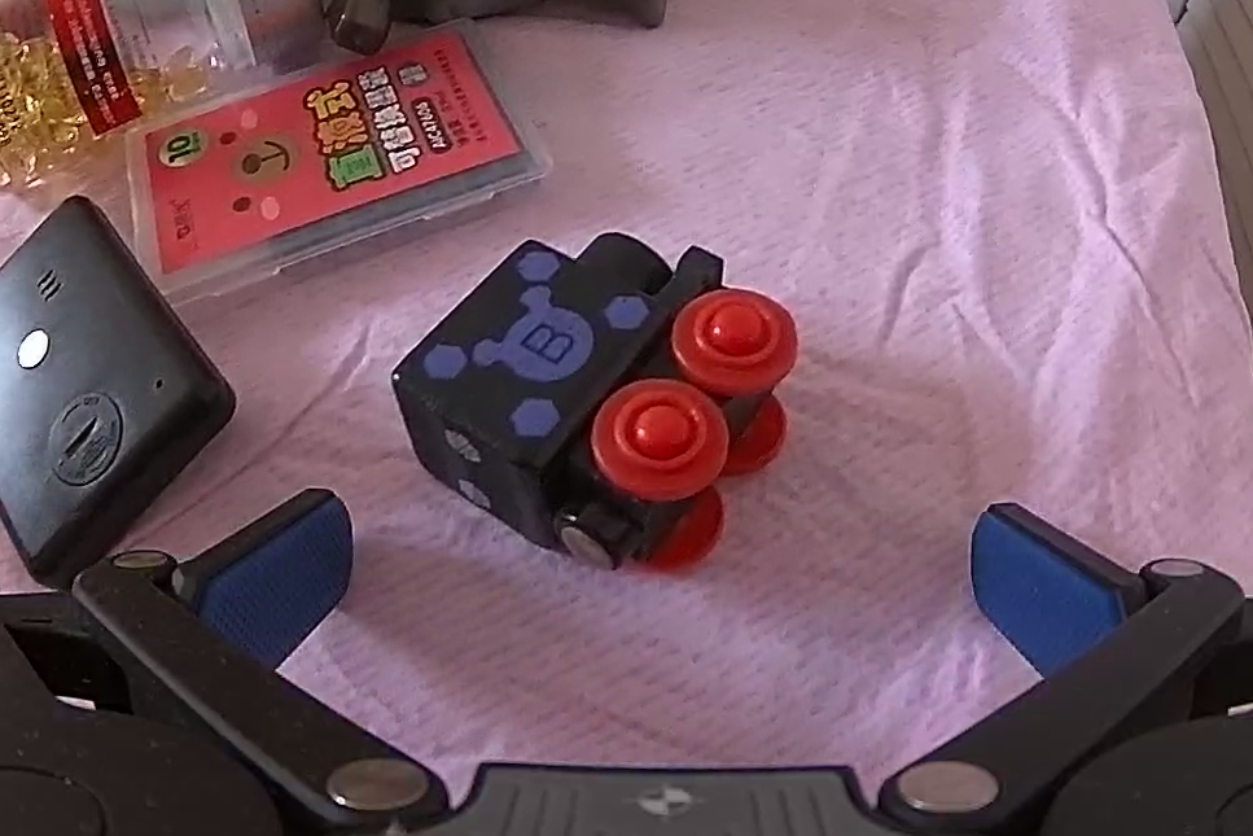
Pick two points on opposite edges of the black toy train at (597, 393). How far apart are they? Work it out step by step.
Physical size: about 5.4 cm
Edge pixels: (508, 524), (698, 248)
Size in the image = sqrt((698 - 508)^2 + (524 - 248)^2) = 335 px
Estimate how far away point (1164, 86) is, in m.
0.227
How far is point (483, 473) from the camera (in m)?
0.141
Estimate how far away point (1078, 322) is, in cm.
17.7
